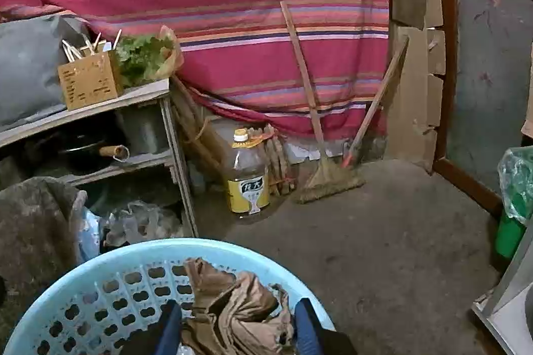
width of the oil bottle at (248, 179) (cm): 13.8
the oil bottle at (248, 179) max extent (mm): 317
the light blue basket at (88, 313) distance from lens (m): 0.262
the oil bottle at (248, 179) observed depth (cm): 105.4
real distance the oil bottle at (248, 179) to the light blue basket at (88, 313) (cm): 84.6
